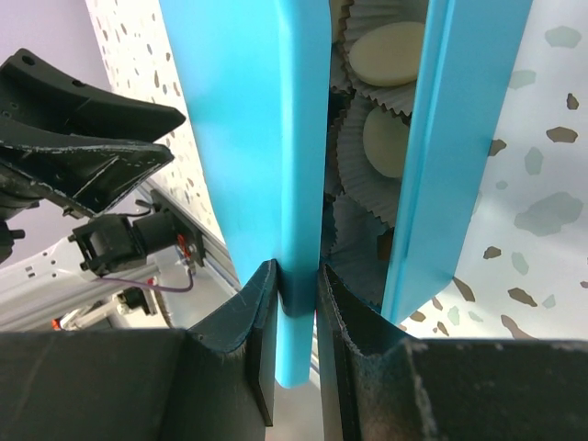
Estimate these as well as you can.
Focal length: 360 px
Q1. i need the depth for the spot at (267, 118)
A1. Around 0.112 metres.

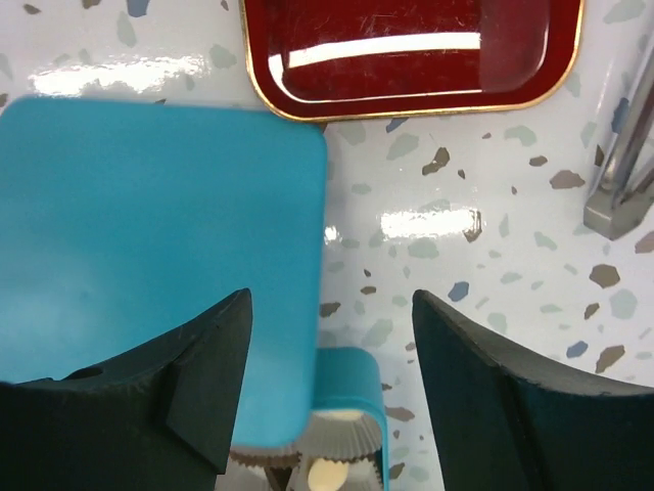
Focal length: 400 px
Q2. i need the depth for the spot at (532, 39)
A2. Around 0.214 metres.

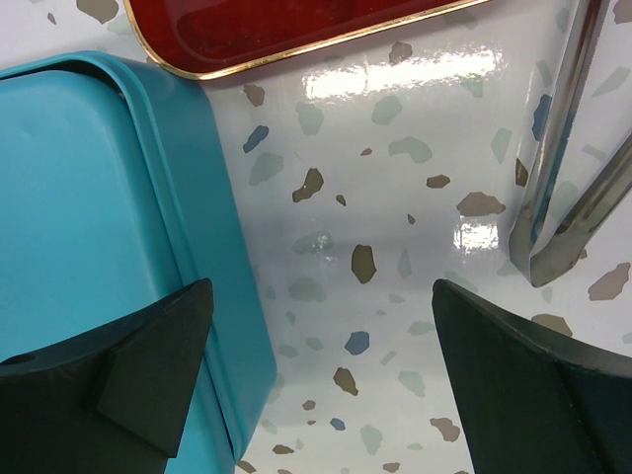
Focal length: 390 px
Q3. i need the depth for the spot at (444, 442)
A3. Around 0.221 metres.

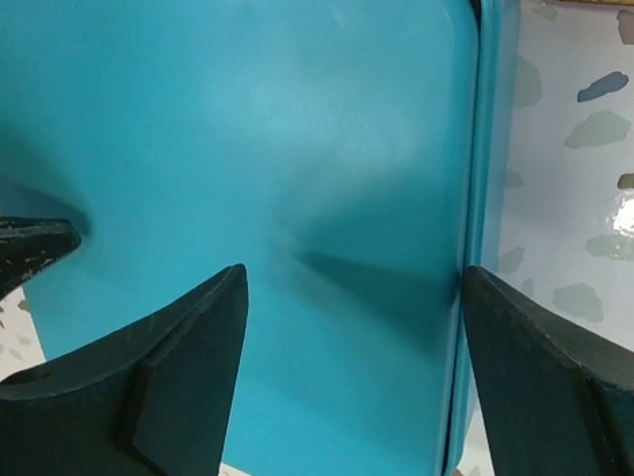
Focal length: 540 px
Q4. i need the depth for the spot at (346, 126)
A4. Around 0.139 metres.

